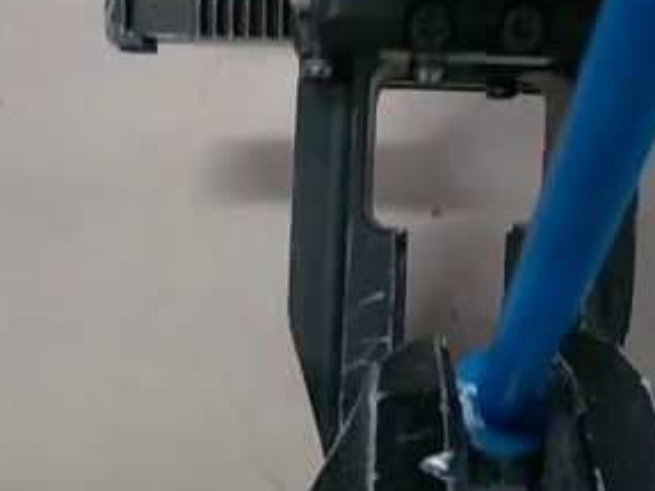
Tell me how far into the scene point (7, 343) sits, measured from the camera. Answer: about 14.6 centimeters
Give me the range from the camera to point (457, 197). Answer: about 15.4 centimeters
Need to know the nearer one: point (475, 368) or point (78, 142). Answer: point (475, 368)
